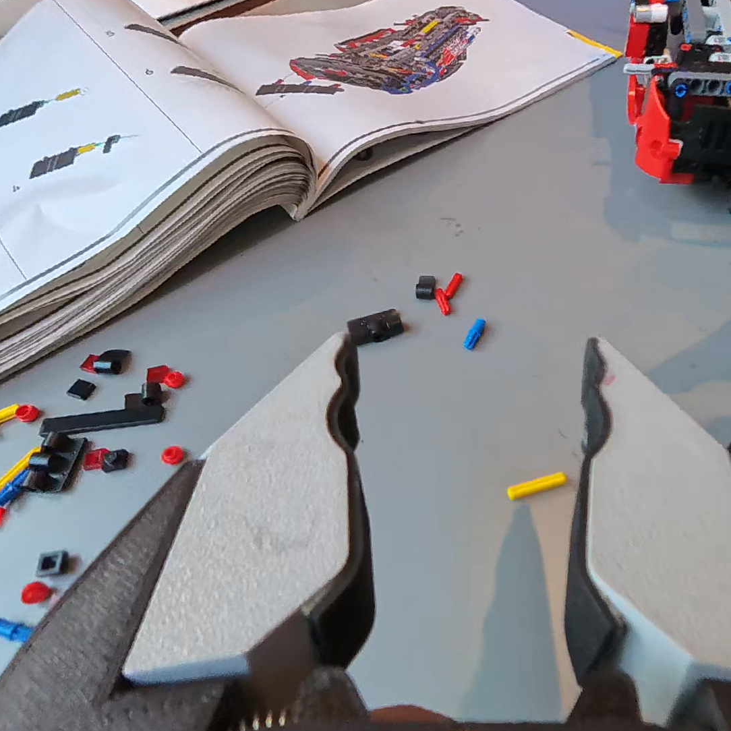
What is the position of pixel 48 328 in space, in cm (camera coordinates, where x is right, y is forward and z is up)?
(-13.5, 27.9, 1.5)

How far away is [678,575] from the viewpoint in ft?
0.208

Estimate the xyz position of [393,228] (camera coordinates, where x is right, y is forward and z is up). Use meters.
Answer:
(0.020, 0.302, 0.073)

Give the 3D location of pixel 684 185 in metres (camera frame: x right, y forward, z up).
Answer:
(0.185, 0.285, 0.103)

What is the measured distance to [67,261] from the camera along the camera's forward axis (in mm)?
272

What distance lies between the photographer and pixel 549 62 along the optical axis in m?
0.376

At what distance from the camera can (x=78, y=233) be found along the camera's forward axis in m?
0.278

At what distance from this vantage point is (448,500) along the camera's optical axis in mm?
206

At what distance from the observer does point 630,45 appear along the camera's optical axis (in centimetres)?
28.4

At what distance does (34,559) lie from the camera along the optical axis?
22.5 cm

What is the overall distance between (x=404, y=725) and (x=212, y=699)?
2.2cm

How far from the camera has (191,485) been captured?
92mm

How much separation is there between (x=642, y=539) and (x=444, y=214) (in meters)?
0.256

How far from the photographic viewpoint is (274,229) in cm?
31.6
